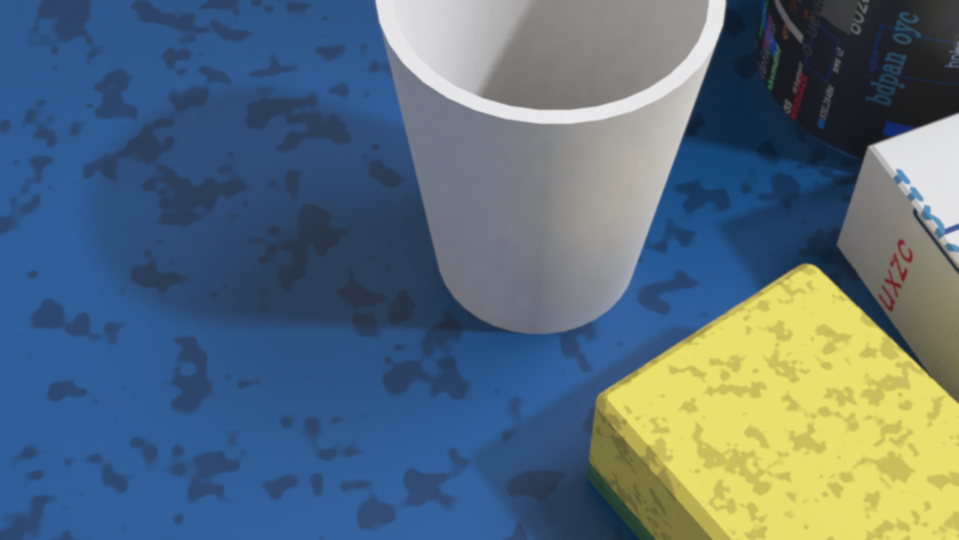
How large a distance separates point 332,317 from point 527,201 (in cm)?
7.1

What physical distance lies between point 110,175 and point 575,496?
137mm

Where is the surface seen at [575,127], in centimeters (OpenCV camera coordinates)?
(1.7, -2.5, 27.5)

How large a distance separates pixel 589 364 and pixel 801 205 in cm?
6.8

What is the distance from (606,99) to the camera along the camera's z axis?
34.4 cm

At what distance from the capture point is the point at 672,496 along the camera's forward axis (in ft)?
0.955

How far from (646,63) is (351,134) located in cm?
8.5

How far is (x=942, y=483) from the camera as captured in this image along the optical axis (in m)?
0.289

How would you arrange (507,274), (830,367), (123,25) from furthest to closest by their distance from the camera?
(123,25) → (507,274) → (830,367)

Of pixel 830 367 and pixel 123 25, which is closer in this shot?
pixel 830 367

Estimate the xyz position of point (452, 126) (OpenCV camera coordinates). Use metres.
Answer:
(-0.005, -0.026, 0.284)

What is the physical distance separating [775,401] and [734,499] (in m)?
0.023

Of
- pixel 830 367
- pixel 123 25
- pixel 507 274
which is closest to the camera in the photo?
pixel 830 367

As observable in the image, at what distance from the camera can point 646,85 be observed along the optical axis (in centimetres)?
33.0

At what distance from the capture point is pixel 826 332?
1.012 feet

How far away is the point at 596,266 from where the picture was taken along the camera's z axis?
1.064ft

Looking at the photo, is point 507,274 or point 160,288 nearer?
point 507,274

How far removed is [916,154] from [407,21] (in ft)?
0.365

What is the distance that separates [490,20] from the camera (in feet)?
1.087

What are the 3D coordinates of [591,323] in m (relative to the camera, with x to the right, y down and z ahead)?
(0.025, 0.012, 0.348)

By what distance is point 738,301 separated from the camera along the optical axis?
0.352 m

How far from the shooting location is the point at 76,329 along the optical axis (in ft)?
1.138
